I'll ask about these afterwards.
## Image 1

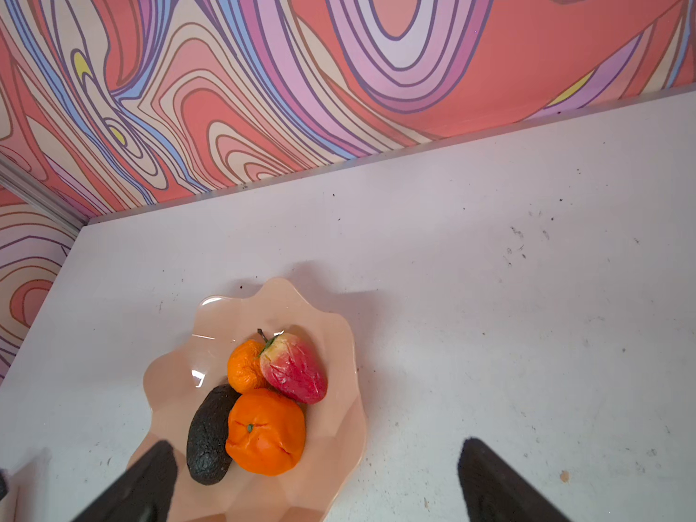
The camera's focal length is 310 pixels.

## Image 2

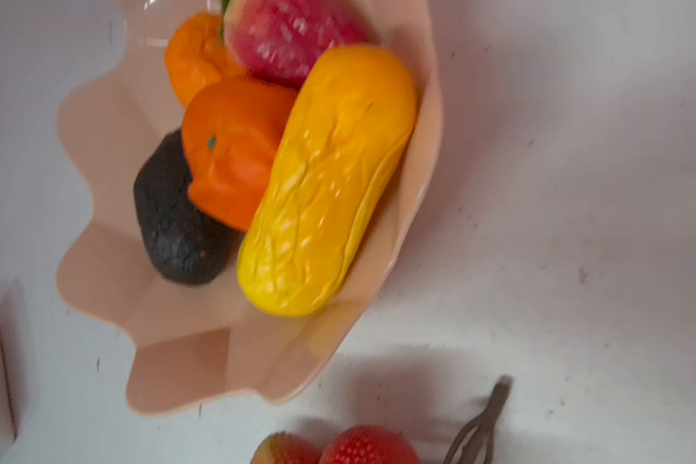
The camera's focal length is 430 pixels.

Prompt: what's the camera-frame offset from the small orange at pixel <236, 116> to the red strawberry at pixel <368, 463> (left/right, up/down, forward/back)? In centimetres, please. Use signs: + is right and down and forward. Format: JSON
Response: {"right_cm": 5.9, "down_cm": 13.1, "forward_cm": -2.2}

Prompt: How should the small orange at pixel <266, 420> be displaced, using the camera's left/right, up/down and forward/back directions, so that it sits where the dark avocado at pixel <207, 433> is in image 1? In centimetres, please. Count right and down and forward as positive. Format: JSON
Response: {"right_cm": -6.2, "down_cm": 2.4, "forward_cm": 2.8}

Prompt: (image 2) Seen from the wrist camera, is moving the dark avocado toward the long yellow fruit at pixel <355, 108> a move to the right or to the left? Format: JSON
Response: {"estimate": "right"}

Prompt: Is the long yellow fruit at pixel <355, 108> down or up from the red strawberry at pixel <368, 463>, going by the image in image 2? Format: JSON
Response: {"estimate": "up"}

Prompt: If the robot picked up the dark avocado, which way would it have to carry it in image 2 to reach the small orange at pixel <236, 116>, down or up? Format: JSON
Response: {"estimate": "up"}

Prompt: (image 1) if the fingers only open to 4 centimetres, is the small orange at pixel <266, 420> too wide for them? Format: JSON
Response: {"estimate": true}

